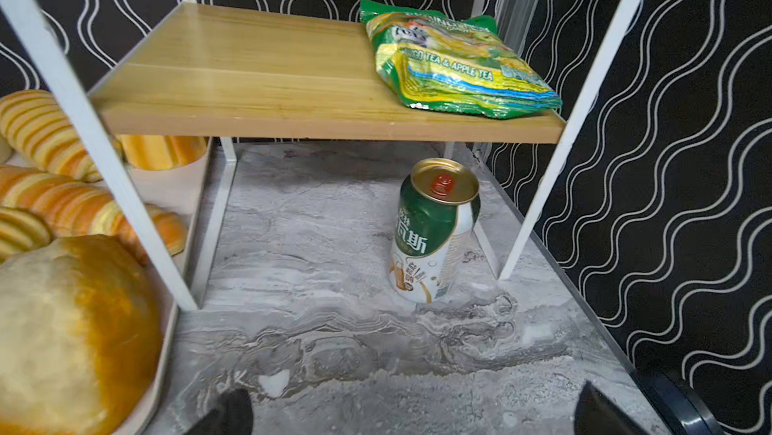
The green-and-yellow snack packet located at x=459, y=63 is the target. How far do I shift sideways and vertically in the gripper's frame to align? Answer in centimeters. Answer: Move 3.3 centimeters right and 7.7 centimeters up.
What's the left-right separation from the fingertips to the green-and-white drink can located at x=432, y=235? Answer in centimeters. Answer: I'd say 1.6 centimeters right.
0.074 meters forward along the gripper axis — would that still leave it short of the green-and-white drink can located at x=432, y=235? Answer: yep
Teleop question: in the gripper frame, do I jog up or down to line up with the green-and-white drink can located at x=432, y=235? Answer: Shift down.
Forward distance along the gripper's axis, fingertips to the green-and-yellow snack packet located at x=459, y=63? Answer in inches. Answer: Looks like 6.8 inches.
